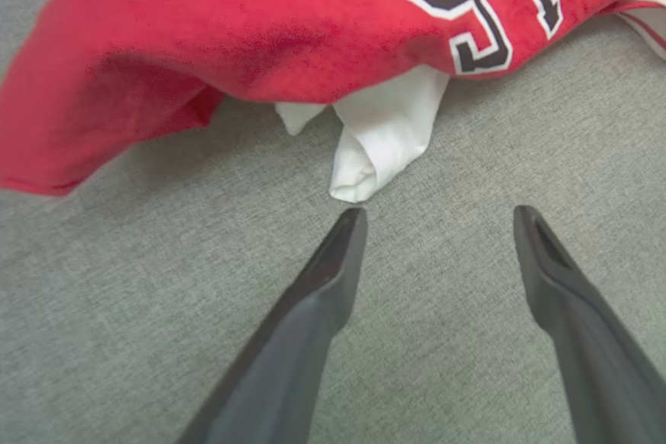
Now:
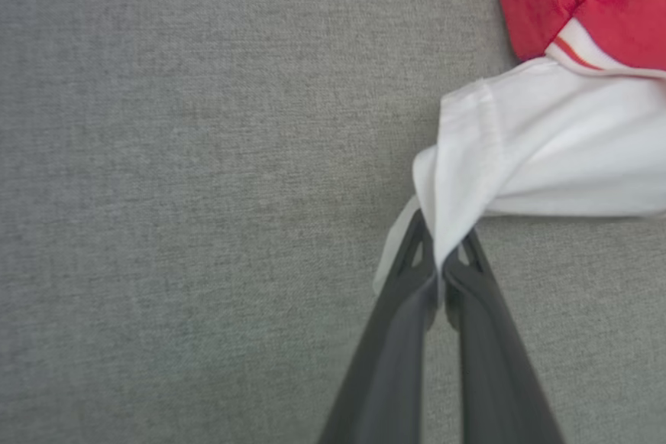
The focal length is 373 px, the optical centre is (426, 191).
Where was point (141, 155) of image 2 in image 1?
out of view
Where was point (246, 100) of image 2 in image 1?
out of view
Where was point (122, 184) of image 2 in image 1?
out of view
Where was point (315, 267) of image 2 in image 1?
out of view
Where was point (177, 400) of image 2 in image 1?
out of view
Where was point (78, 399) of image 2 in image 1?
out of view
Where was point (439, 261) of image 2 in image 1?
moved
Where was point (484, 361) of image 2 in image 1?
on the gripper
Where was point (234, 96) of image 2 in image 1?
out of view
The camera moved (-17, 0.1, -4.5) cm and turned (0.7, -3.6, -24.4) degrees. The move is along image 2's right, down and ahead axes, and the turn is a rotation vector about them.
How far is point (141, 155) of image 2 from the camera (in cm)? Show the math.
Same point in image 1: out of view, so can't triangulate
Depth by eye ≈ 12.7 cm
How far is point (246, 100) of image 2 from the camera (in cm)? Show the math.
Same point in image 1: out of view, so can't triangulate
Depth by eye ≈ 13.8 cm
